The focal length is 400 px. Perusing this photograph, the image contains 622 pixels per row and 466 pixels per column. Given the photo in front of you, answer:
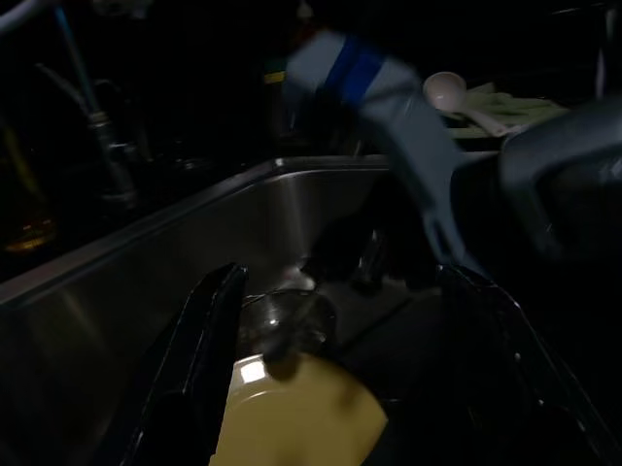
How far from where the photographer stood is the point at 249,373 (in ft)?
1.313

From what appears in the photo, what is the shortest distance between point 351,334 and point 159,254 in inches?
10.34

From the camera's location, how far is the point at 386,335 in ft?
1.687

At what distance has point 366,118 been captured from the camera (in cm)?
18.3

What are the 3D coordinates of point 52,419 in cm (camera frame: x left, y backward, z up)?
(23.9, -35.8, -17.7)

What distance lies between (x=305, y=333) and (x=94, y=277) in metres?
0.243

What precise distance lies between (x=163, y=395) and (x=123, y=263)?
41.7 centimetres

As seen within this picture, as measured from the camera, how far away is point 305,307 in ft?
1.635

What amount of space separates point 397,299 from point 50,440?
1.390 feet

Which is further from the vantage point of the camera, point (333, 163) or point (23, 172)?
point (333, 163)

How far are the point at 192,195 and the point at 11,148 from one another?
0.205 m

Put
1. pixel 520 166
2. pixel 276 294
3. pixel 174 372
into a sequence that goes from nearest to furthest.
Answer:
pixel 174 372, pixel 520 166, pixel 276 294

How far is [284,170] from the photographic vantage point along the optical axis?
2.079 ft

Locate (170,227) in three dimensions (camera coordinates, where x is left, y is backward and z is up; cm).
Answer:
(17.8, -48.6, -0.1)

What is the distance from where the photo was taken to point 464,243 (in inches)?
7.03

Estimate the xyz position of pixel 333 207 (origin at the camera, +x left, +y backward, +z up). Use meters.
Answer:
(-0.027, -0.617, 0.030)

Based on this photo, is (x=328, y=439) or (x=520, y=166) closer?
(x=520, y=166)

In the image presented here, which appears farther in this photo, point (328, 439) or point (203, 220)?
point (203, 220)

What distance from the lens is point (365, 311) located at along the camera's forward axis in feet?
1.846

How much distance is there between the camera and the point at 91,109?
467 mm

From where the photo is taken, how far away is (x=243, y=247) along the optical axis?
1.883 ft

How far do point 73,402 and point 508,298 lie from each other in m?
0.434

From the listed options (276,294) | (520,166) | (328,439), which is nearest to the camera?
(520,166)
